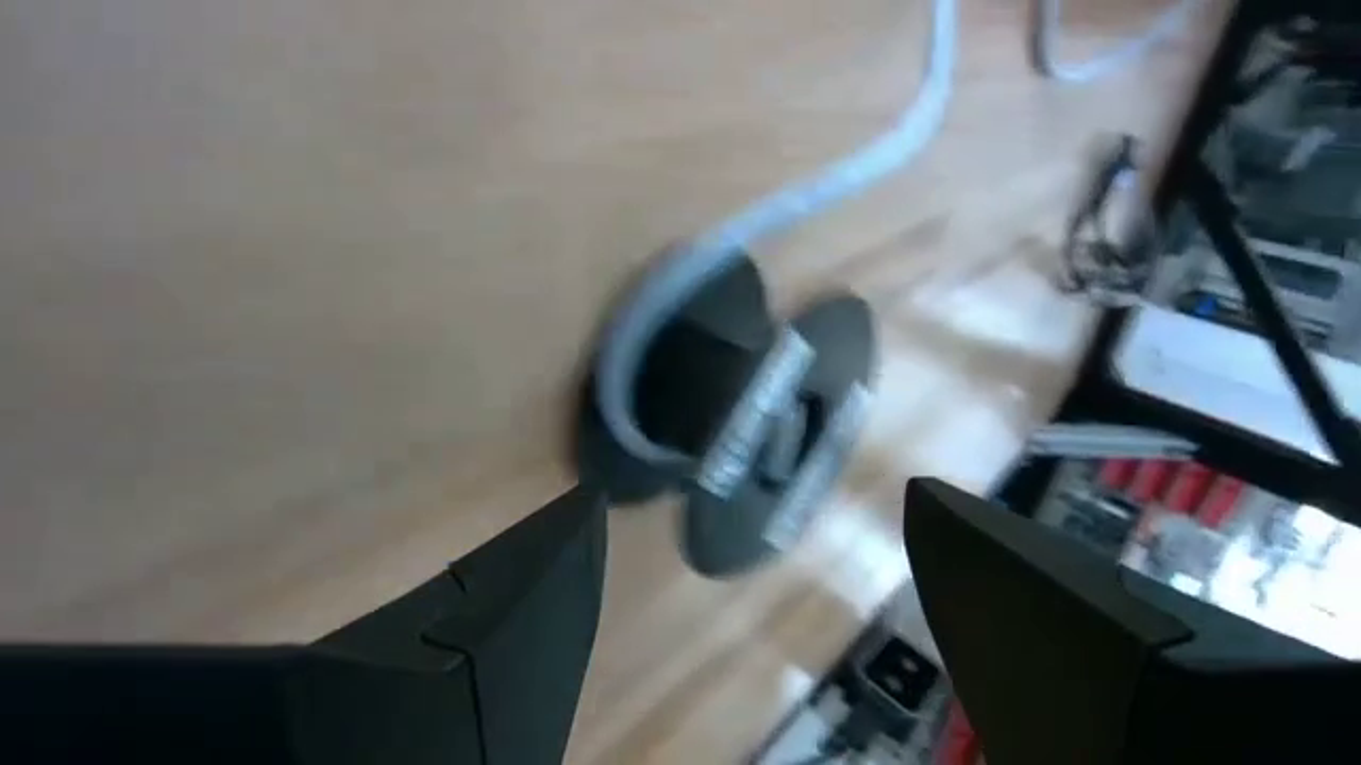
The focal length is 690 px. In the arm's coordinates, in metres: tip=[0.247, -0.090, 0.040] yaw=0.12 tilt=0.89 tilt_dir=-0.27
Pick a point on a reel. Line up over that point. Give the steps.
Reel: at (734, 428)
Where the gripper would land: (532, 378)
Error right in the image ≈ 0.041 m
Error up in the image ≈ -0.029 m
Image right, in the arm's axes = (cos(yaw), sin(yaw)) = (cos(0.12), sin(0.12)) = (0.993, 0.120)
Image up, in the arm's axes = (-sin(yaw), cos(yaw)) = (-0.120, 0.993)
Move = error right * image right + error up * image up = 0.041 * (0.993, 0.120) + (-0.029) * (-0.120, 0.993) = (0.044, -0.024) m
Goal = tip + move = (0.247, -0.090) + (0.044, -0.024) = (0.291, -0.114) m
Length of the move = sqrt(0.044^2 + (-0.024)^2) = 0.050 m
Lined up already (within 0.02 m)? 0.050 >= 0.02, so no
